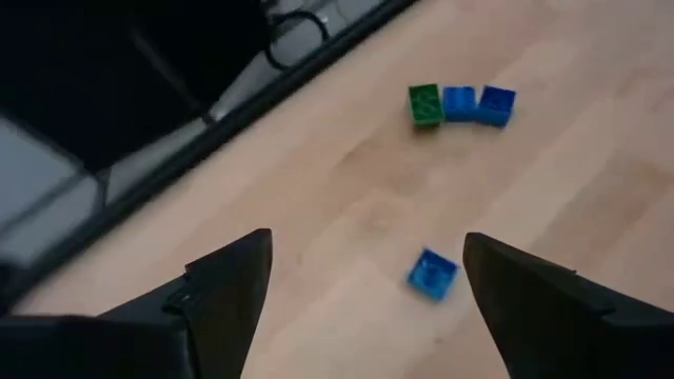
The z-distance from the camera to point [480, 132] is 35 centimetres.
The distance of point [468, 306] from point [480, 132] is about 18 centimetres.
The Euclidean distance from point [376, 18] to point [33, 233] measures 173 centimetres.
